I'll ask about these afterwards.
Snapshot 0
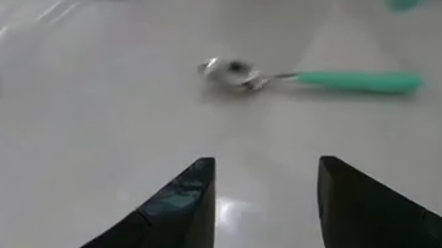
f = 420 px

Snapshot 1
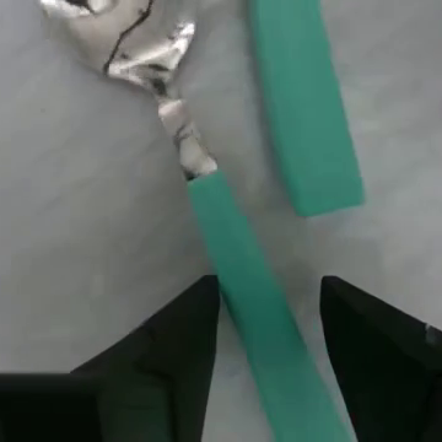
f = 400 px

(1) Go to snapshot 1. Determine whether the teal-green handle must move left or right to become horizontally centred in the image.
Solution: left
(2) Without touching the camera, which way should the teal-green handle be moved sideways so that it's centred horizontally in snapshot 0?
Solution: left
